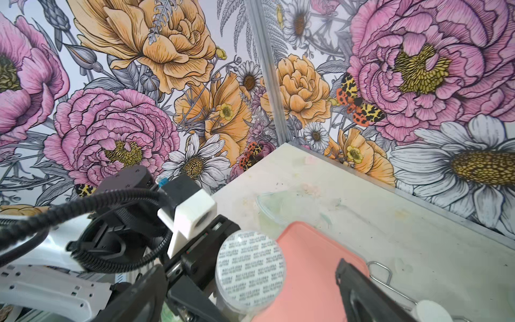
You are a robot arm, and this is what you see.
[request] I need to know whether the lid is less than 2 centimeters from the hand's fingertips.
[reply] no
